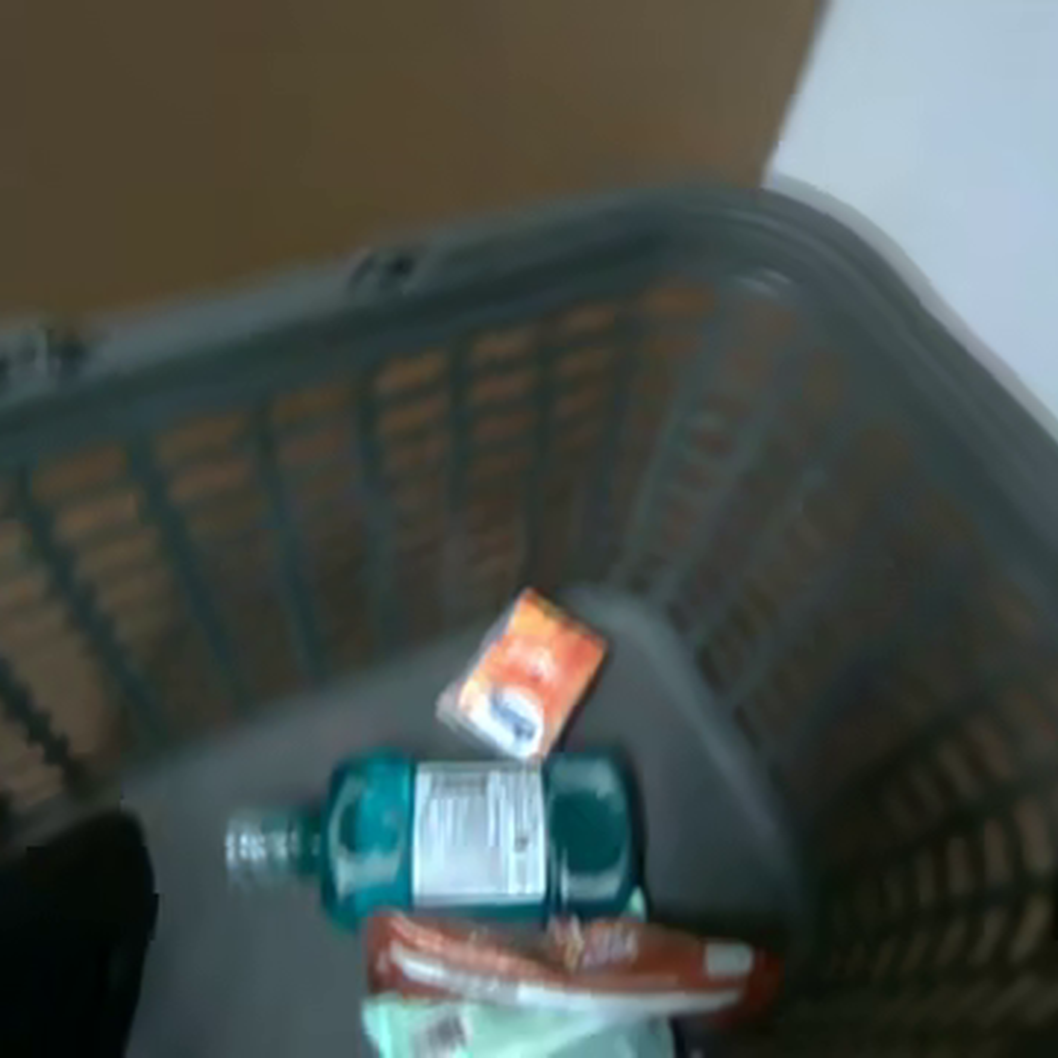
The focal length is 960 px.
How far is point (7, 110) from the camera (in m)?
0.402
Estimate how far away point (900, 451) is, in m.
0.335
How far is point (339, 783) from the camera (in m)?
0.420
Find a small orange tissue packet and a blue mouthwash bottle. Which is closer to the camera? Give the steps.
Small orange tissue packet: at (509, 703), depth ~ 45.9 cm
Blue mouthwash bottle: at (456, 839), depth ~ 41.4 cm
Compare the depths: 41.4 < 45.9
Closer: blue mouthwash bottle
